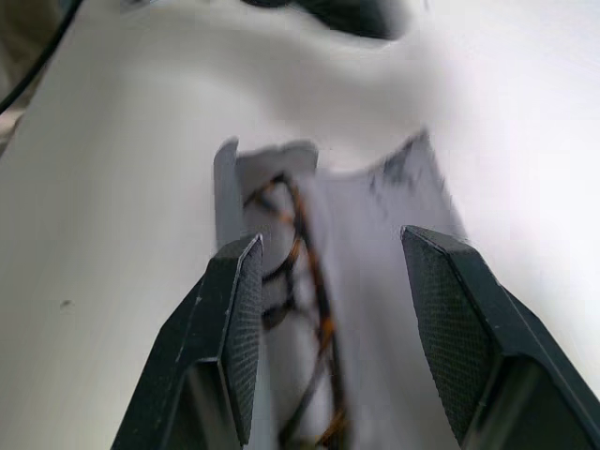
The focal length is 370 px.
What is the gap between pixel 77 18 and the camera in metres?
0.27

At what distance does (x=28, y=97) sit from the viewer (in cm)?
23.1

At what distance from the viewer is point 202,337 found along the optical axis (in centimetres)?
6.2

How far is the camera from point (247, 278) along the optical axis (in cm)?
7.9

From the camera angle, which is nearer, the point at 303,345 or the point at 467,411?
the point at 467,411

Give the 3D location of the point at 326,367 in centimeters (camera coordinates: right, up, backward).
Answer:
(1.3, -6.1, -15.8)

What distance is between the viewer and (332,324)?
16.9 centimetres

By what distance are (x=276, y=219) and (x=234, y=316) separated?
0.416 feet

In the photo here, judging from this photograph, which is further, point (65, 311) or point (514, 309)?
point (65, 311)

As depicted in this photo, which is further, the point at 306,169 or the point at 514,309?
the point at 306,169

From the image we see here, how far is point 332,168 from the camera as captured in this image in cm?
22.0

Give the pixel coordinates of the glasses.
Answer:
[321, 282]

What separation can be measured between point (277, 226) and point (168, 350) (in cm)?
13.2

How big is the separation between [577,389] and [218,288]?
0.06 m

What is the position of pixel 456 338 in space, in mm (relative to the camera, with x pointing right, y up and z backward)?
(30, -22, -70)

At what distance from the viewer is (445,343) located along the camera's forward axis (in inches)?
2.91

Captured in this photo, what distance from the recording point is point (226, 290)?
0.228 ft

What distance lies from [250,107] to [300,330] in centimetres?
14.8
